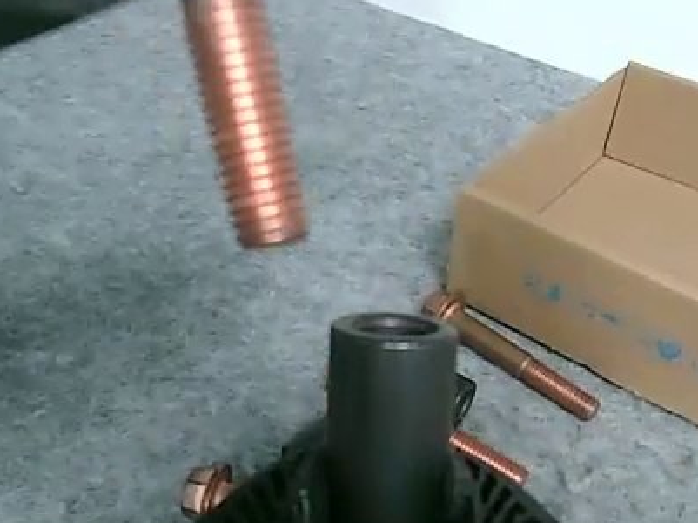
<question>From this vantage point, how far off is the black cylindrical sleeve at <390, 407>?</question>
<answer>0.110 m</answer>
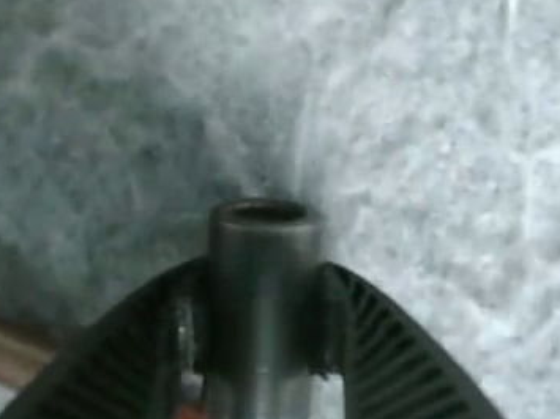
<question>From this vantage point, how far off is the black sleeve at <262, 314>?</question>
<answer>0.105 m</answer>
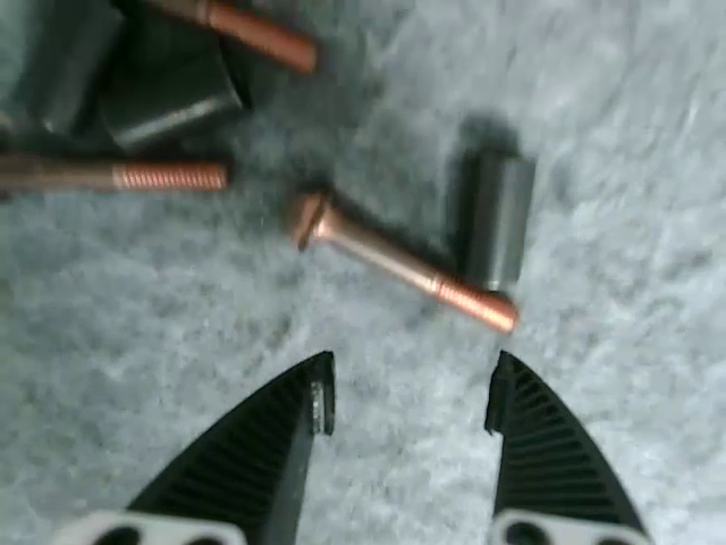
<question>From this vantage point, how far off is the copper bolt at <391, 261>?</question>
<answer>0.146 m</answer>
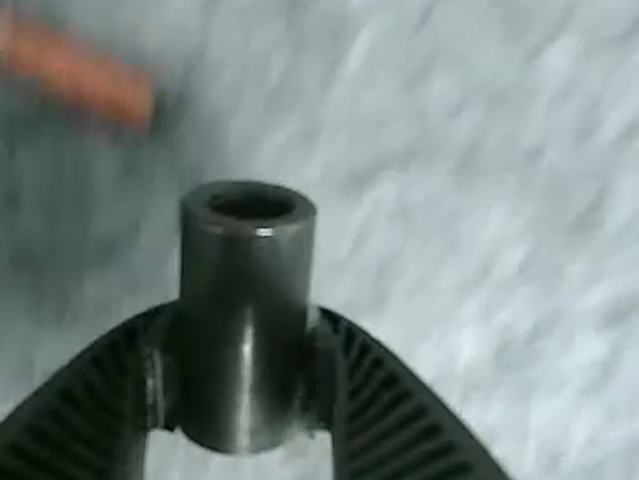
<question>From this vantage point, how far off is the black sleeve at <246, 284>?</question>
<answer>0.104 m</answer>
